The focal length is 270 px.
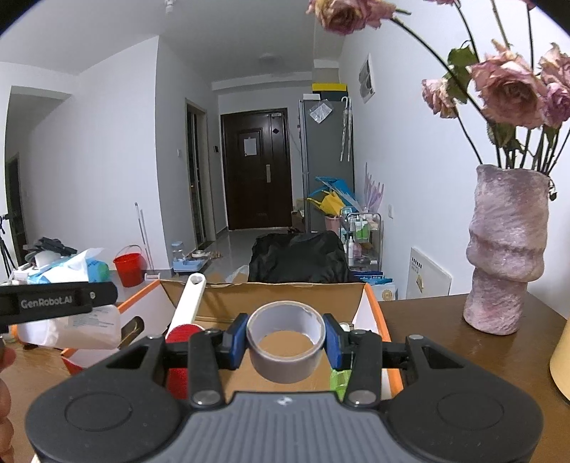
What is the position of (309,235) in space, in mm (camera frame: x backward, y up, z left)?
(-1419, 116, -127)

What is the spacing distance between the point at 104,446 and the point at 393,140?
66.89 inches

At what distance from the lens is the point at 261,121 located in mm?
4101

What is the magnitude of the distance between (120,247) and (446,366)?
308.4 cm

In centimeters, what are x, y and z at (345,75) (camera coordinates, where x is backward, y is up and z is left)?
(-248.6, 209.5, -68.0)

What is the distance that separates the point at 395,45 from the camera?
1029 millimetres

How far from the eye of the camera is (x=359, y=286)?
1.161 feet

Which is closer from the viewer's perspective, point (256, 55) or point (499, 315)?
point (499, 315)

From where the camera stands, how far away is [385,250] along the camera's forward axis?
1745 mm

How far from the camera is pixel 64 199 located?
2.35 meters

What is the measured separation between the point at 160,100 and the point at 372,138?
2139mm

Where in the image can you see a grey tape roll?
(286, 347)

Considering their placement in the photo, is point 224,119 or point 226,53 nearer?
point 226,53

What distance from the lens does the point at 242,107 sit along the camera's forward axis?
4.01 m

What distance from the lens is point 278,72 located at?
3.59 metres

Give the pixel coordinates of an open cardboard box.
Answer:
[285,295]

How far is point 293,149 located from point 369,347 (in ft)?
14.96

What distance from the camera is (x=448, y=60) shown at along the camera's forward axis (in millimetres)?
175

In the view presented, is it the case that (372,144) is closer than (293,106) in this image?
Yes
